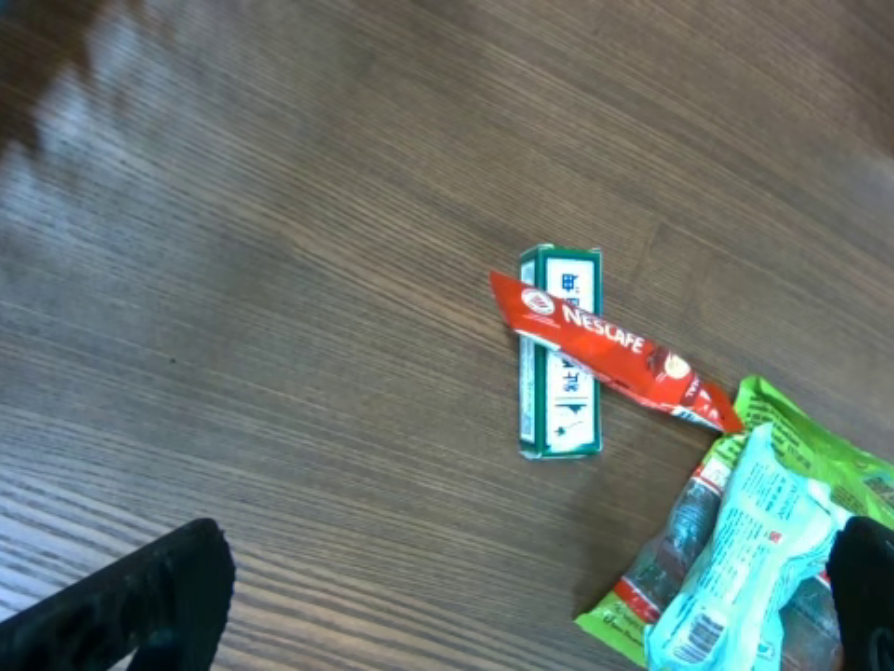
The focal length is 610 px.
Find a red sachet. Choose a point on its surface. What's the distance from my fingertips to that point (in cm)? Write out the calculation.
Where the fingertips would meet: pixel (529, 551), depth: about 9.5 cm
Red sachet: pixel (626, 360), depth: about 28.3 cm
Ahead = object depth - fingertip depth = 28.3 - 9.5 = 18.8 cm
Right of the fingertips: about 4.4 cm
Down from the fingertips: about -2.3 cm
Straight-line distance = sqrt(ahead^2 + right^2 + down^2) = sqrt(18.8^2 + 4.4^2 + (-2.3)^2) = 19.4 cm
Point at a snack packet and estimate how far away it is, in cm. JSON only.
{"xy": [878, 492], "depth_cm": 34.1}
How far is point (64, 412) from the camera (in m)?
0.235
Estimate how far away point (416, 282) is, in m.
0.282
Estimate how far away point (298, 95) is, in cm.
26.7
